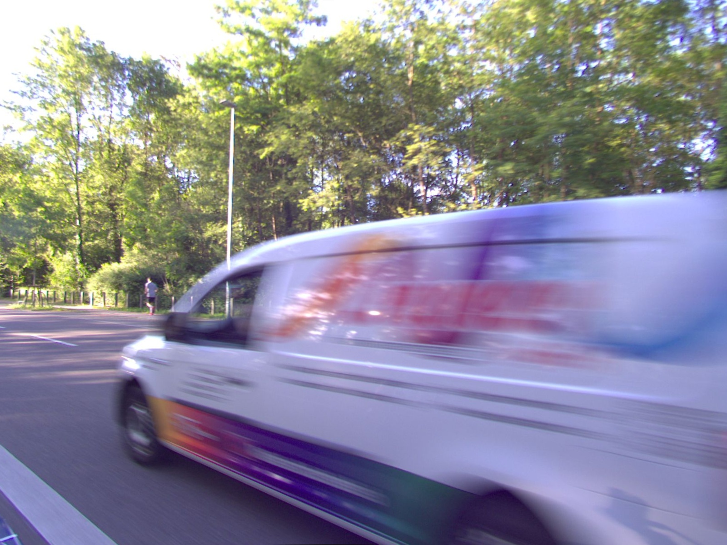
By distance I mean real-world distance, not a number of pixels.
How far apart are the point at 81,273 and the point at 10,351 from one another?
25.7 meters

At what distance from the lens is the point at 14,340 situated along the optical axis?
11.2 meters

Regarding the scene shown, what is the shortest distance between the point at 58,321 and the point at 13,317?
401cm

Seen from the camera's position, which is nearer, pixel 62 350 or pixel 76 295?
pixel 62 350

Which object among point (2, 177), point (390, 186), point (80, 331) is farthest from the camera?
point (2, 177)

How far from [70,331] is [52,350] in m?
4.44

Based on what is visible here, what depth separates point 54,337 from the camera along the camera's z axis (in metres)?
11.8

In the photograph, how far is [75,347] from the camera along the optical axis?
10.0 m

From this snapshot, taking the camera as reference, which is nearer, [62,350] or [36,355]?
[36,355]

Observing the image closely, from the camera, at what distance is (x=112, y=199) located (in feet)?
106

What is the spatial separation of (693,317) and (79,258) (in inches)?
1490

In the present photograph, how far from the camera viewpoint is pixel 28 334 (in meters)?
12.3

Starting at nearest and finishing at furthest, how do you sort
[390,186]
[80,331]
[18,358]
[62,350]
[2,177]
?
[18,358] → [62,350] → [80,331] → [390,186] → [2,177]

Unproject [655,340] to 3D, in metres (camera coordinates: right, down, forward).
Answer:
(0.92, 0.21, 1.52)

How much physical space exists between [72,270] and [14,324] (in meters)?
19.6

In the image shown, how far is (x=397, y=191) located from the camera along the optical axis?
99.7ft

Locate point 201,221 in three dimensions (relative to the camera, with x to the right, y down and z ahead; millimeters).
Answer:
(-8129, -2490, 22150)

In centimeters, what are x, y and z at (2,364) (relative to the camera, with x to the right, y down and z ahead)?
(-664, 164, 788)

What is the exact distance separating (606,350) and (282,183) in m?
24.1

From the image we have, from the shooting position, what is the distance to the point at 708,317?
4.78 feet

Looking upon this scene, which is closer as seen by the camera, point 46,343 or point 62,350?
point 62,350

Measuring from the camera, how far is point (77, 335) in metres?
12.5

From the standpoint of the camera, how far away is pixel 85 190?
36871 millimetres
